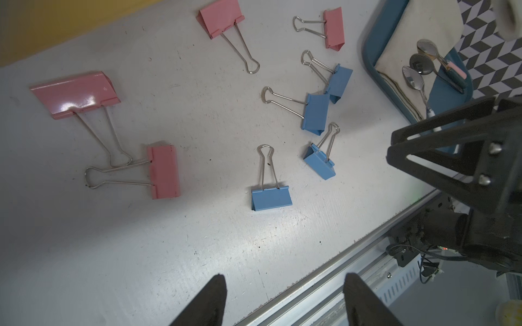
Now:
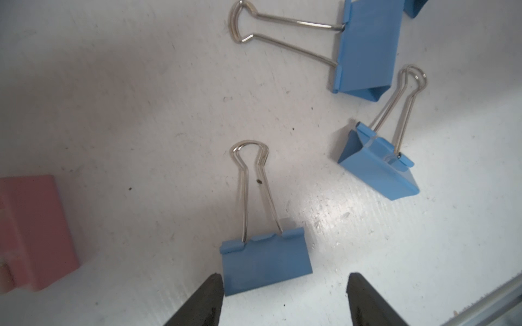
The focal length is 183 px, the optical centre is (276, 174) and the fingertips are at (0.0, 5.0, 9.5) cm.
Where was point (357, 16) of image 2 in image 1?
[312, 99]
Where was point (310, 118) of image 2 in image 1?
[292, 139]
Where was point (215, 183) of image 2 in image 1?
[249, 162]
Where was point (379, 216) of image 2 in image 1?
[320, 188]
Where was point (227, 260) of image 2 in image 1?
[254, 196]
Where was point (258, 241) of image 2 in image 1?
[268, 190]
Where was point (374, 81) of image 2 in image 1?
[318, 127]
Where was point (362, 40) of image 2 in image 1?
[314, 110]
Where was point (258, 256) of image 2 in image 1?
[268, 196]
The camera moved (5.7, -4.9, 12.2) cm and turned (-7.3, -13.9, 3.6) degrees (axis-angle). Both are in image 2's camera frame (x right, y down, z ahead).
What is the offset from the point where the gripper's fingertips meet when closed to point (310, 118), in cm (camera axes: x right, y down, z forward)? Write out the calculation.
Same point in image 1: (292, 139)
Lens distortion: small
Without the rotation = (292, 139) rotated by (7.3, 13.9, -3.6) degrees = (337, 109)
Disparity in x = 337 - 310 = 27 px
Pixels from centre = 337 - 276 = 61 px
Depth = (focal length * move right - pixels from centre * move ahead) / disparity = (183 * 5.7 - 61 * 12.2) / 27 = (1043.1 - 744.2) / 27 = 298.9 / 27 = 11.1 cm
Right of the camera ≈ 2.1 cm
Down from the camera ≈ -3.2 cm
Offset = (right, down, depth) - fingertips = (2.1, -3.2, 11.1) - (0.0, 5.0, 9.5) = (2.1, -8.2, 1.6) cm
Between the fingers? no
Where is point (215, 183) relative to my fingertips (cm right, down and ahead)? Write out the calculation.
Same point in image 1: (249, 162)
Lens distortion: small
Without the rotation = (249, 162) rotated by (7.3, 13.9, -3.6) degrees = (292, 139)
Disparity in x = 292 - 215 = 77 px
Pixels from centre = 292 - 276 = 16 px
Depth = (focal length * move right - pixels from centre * move ahead) / disparity = (183 * 5.7 - 16 * 12.2) / 77 = (1043.1 - 195.2) / 77 = 847.9 / 77 = 11.0 cm
Right of the camera = (x - centre x) * depth / focal length = (215 - 276) * 11.0 / 183 = -3.7 cm
Down from the camera = (y - centre y) * depth / focal length = (183 - 174) * 11.0 / 183 = 0.5 cm
Offset = (right, down, depth) - fingertips = (-3.7, 0.5, 11.0) - (0.0, 5.0, 9.5) = (-3.7, -4.5, 1.5) cm
Between the fingers? no
